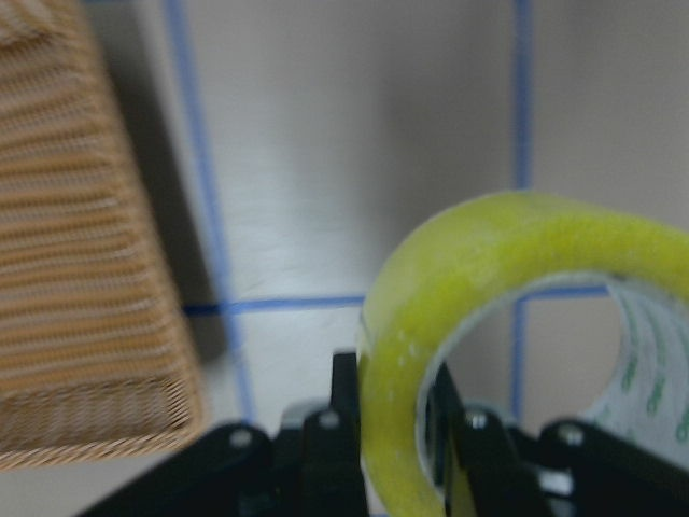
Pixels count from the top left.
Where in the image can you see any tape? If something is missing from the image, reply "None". (517,270)
